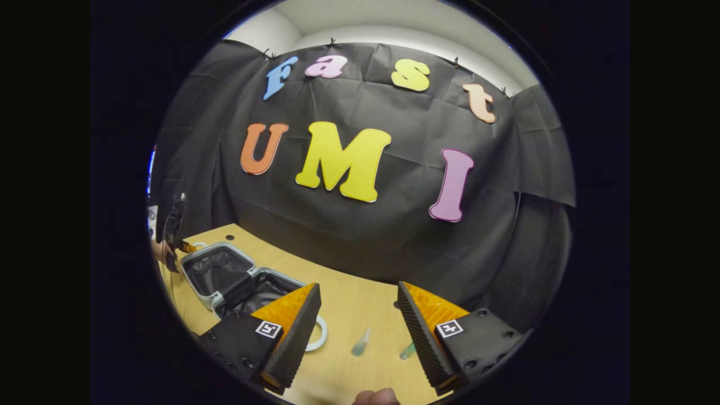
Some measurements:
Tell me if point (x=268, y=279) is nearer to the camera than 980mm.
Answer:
Yes.
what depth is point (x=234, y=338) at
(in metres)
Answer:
0.050m.
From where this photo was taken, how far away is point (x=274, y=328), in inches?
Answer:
2.6in.
